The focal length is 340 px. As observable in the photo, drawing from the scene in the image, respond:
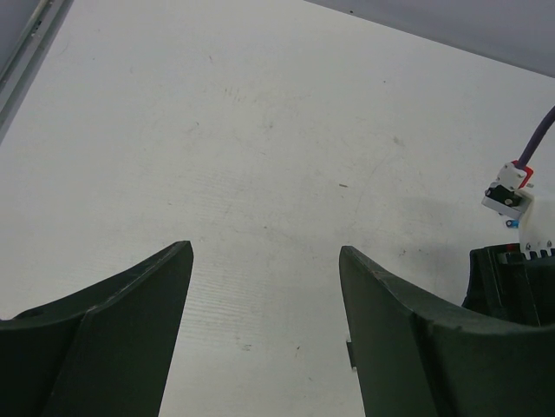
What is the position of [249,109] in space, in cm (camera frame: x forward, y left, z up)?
(45.5, 3.5, 13.8)

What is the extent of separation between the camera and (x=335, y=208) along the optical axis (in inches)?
16.79

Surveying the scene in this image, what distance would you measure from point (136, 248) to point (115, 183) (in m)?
0.078

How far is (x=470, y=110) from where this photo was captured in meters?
0.572

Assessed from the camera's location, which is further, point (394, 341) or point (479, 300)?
point (479, 300)

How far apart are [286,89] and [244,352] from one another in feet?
1.147

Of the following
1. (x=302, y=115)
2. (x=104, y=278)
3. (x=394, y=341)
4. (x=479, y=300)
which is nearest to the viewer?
(x=394, y=341)

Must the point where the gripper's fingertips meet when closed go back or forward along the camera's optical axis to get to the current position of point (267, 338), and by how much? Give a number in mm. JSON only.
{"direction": "forward", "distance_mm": 195}

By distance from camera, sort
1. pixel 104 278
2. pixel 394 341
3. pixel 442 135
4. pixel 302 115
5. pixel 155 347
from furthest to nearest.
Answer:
pixel 442 135
pixel 302 115
pixel 104 278
pixel 155 347
pixel 394 341

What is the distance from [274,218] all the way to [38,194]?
0.248m

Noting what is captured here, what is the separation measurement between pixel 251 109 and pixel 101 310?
41.2 cm

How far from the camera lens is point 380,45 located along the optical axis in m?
0.581

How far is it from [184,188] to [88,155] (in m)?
0.109

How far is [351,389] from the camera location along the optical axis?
13.54 inches

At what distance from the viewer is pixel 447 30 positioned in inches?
25.00

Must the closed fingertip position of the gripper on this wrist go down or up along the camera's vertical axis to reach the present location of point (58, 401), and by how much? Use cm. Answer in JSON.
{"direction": "down", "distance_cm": 2.0}

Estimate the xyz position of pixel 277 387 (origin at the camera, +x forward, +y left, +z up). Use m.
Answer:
(0.328, -0.001, -0.169)

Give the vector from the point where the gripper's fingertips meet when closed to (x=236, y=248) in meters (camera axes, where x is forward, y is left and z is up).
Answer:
(0.224, 0.038, -0.023)

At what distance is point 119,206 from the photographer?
1.183ft

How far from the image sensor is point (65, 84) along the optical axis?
1.317 feet

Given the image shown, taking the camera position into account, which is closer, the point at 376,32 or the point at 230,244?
the point at 230,244

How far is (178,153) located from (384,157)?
0.920 ft

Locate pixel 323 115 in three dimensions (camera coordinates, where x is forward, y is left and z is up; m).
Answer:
(0.483, -0.068, 0.136)

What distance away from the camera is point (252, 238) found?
0.383 metres

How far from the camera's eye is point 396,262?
1.367 ft

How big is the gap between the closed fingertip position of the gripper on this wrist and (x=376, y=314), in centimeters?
6.6
